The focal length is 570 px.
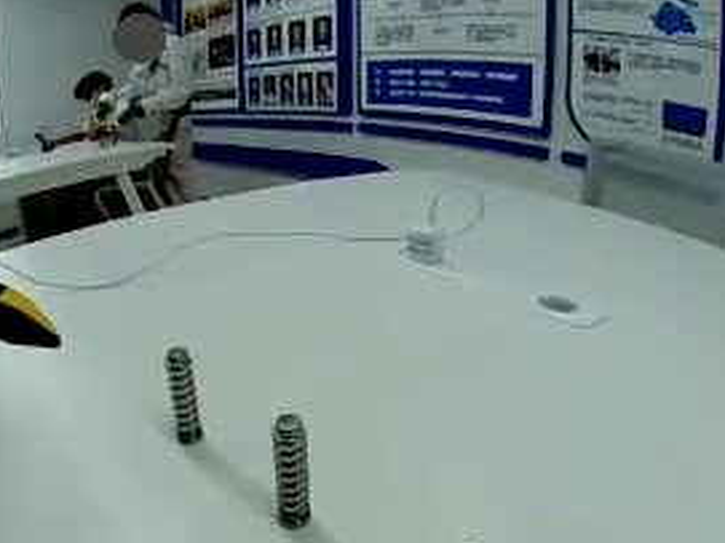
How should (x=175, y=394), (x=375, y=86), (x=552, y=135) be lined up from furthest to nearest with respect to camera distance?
1. (x=375, y=86)
2. (x=552, y=135)
3. (x=175, y=394)

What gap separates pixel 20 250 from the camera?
0.752 m

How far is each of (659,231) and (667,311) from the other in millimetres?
463

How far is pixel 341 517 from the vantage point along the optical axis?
10.15 inches

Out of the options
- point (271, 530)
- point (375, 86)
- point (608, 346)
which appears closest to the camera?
point (271, 530)

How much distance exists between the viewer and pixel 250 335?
457mm

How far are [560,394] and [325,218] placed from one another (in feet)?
1.767

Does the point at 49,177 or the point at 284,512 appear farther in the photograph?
the point at 49,177

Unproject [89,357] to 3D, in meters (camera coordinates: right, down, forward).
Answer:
(-0.222, 0.063, 0.419)

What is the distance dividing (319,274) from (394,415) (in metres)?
0.280

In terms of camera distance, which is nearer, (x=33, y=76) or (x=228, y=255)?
(x=228, y=255)

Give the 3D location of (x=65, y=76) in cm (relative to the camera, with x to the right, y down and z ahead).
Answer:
(-230.0, -169.5, 392.0)

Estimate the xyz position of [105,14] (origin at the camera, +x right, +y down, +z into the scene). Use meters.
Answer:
(-2.026, -2.249, 4.015)

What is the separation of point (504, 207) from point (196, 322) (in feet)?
2.159

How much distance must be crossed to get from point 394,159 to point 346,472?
2767mm

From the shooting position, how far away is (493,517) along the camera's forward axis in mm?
259

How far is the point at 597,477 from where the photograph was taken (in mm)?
290

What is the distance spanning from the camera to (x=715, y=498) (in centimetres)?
26.9

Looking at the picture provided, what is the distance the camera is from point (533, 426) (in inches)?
13.36

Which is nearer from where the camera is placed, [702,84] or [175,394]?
[175,394]

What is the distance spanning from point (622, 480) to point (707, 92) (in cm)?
200.0

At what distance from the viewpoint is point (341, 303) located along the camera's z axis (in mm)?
524

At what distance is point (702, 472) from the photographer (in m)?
0.293
